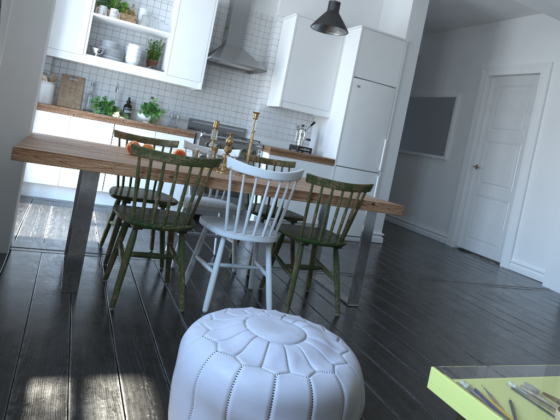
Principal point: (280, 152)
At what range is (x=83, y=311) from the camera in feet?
7.50

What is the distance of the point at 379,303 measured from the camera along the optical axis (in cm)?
333

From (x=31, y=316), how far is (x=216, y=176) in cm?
108

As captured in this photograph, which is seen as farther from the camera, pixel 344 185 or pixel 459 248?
pixel 459 248

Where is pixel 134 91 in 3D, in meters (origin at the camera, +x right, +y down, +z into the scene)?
(-1.57, -0.66, 5.20)

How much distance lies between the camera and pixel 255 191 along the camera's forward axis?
2654mm

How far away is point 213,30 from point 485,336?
4065 mm

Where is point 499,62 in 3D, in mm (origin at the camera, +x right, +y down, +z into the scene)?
(2882, -1191, 6336)

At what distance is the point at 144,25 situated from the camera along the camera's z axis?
4.84 m

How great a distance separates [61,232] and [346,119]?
307cm

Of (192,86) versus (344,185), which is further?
(192,86)

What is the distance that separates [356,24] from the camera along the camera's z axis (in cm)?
601

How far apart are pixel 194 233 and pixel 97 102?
2012 mm

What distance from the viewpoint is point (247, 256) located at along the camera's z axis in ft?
12.8

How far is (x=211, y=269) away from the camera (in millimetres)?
2645

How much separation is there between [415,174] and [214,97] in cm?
357

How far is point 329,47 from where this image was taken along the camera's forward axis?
5475 millimetres

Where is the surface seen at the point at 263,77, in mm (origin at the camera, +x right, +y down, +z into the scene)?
(-197, -880, 5675)

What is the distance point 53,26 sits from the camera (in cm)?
450

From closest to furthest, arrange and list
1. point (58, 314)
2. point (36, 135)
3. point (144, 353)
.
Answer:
point (144, 353) → point (58, 314) → point (36, 135)

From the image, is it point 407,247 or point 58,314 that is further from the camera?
point 407,247

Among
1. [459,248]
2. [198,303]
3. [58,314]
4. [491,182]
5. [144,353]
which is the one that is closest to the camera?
[144,353]

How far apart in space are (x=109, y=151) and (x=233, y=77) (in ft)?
9.57
